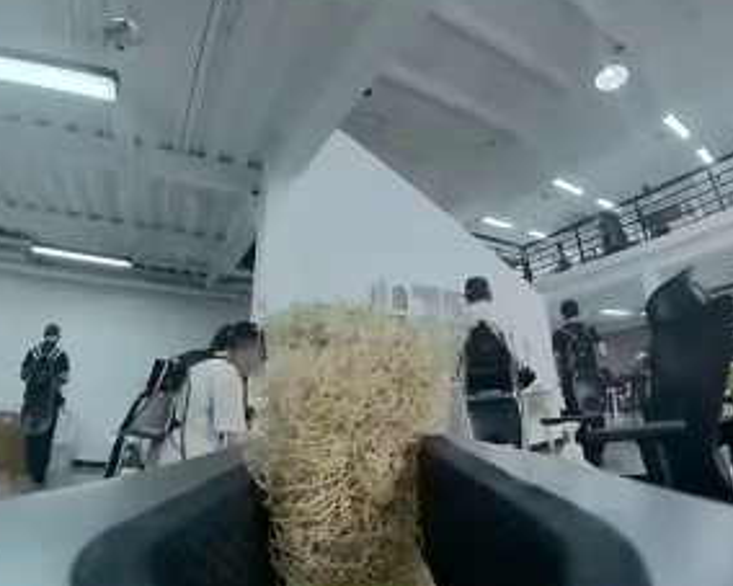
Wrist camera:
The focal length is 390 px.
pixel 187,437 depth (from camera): 1.54 m.
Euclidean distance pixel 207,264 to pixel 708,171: 7.11 m.
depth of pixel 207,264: 4.86 m.
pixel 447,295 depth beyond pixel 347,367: 3.97 m.
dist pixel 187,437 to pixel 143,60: 2.02 m.
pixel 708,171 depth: 4.32 m.
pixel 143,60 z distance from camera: 1.81 m.
